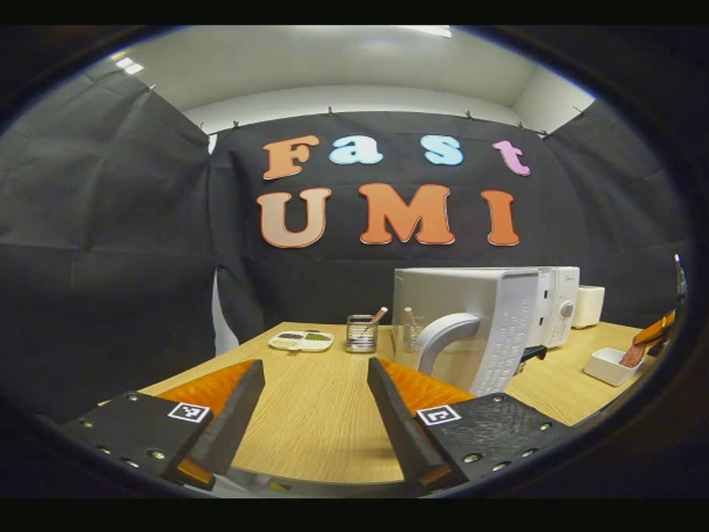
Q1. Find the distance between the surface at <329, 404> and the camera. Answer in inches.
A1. Depth: 13.6 inches.

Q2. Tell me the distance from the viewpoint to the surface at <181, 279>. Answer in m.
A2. Roughly 0.842 metres from the viewpoint.

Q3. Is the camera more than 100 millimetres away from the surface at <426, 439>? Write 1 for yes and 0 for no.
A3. 0

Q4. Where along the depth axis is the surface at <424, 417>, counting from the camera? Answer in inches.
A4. That's 2.9 inches.

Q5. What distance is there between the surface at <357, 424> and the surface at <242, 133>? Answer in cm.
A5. Close to 148.0 centimetres.

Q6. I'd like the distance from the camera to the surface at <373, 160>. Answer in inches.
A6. Roughly 40.1 inches from the viewpoint.

